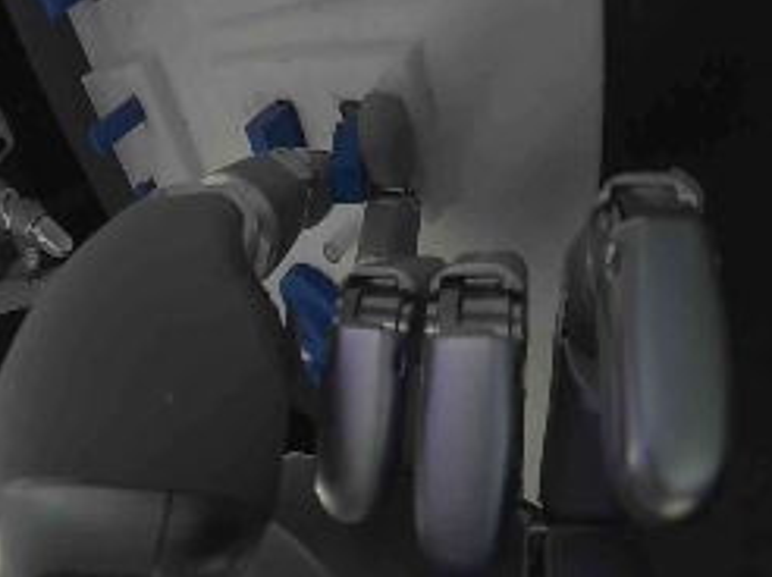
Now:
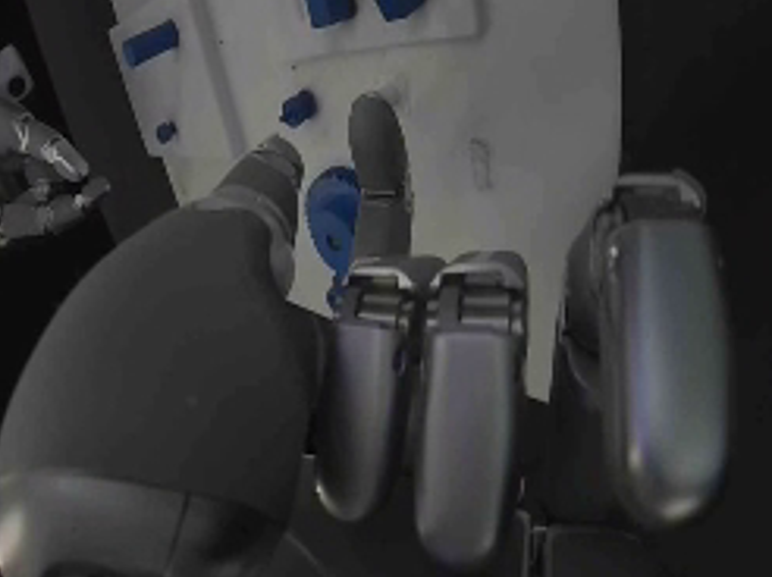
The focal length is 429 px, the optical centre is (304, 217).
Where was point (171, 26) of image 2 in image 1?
[136, 104]
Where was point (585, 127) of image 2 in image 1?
[547, 318]
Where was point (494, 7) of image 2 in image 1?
[456, 191]
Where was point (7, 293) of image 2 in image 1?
hidden
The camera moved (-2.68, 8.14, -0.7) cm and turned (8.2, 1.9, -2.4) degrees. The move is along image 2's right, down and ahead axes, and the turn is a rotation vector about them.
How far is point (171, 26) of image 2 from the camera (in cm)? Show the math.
In image 1: (136, 104)
Lens distortion: too large to triangulate
Depth by eye ≈ 28.1 cm
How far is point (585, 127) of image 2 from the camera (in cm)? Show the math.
In image 1: (547, 318)
Lens distortion: too large to triangulate
Depth by eye ≈ 14.4 cm
